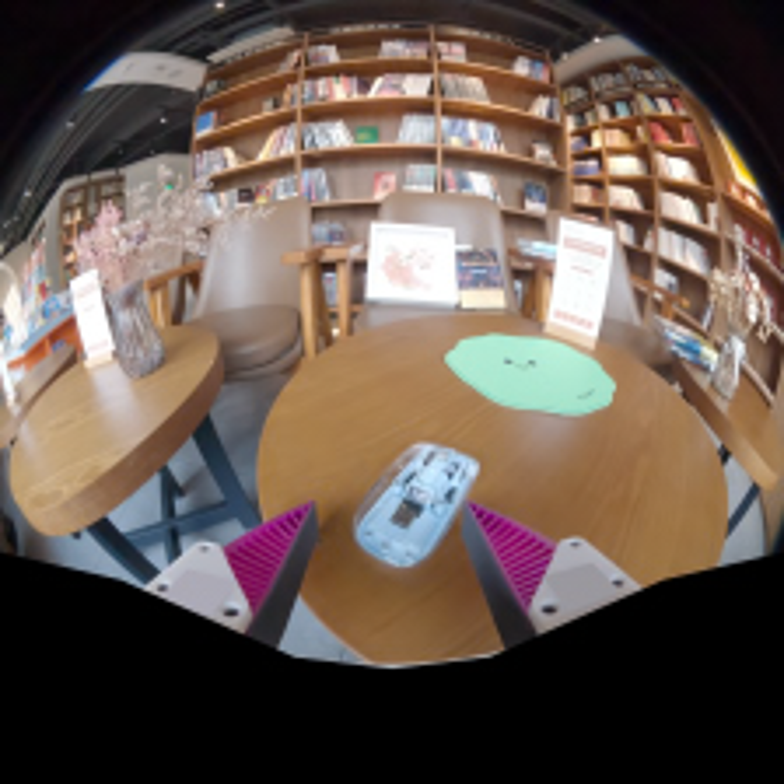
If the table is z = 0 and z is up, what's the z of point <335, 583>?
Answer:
0.0 centimeters
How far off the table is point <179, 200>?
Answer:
25.9 centimeters
